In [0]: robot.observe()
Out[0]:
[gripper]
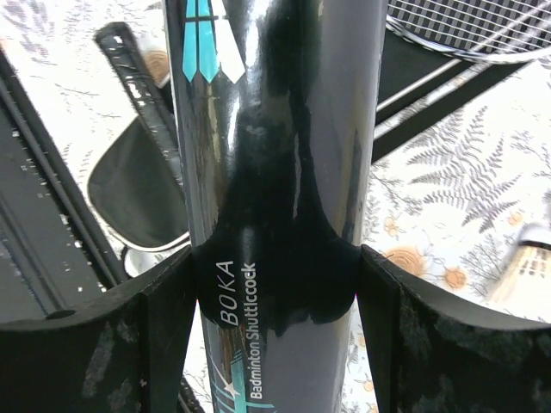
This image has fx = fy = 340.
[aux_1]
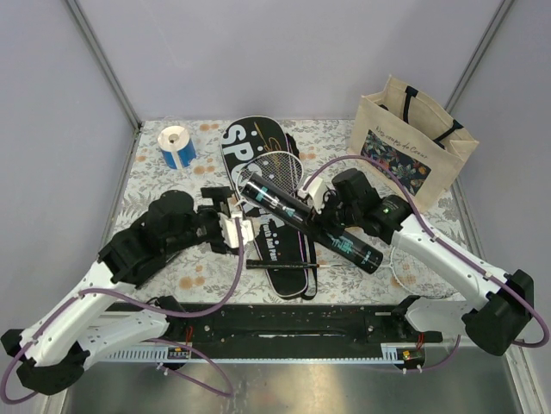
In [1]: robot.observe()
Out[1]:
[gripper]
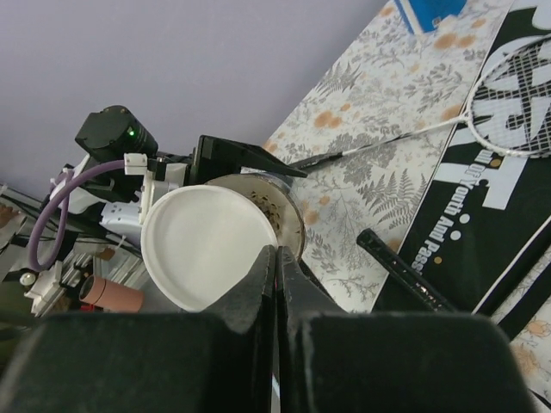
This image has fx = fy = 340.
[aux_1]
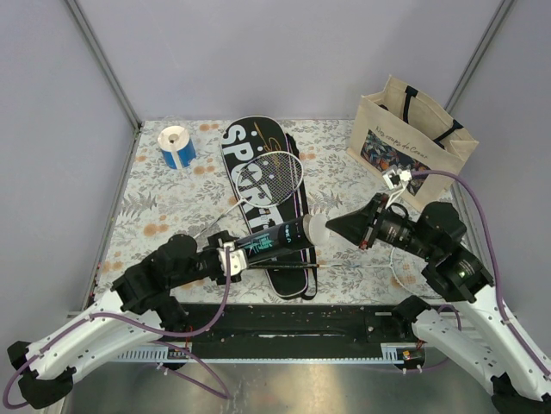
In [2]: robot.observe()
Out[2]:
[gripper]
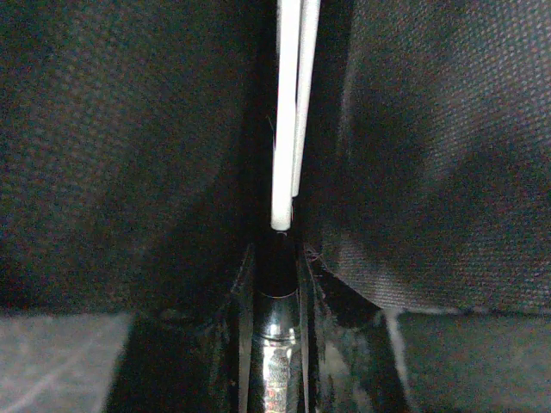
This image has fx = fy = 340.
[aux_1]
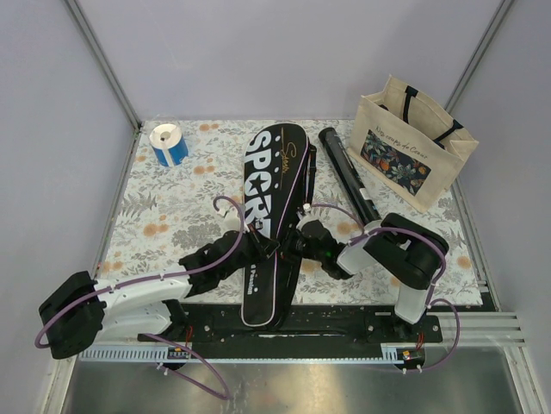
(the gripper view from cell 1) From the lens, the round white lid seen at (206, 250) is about 163 mm away.
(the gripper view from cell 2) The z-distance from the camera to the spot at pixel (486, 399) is 29 mm.
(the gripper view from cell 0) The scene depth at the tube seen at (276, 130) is 87 mm.
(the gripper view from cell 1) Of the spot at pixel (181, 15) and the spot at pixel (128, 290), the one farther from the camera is the spot at pixel (128, 290).
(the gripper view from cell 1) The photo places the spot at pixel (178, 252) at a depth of 163 mm.
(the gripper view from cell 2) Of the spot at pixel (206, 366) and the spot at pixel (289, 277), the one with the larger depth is the spot at pixel (289, 277).
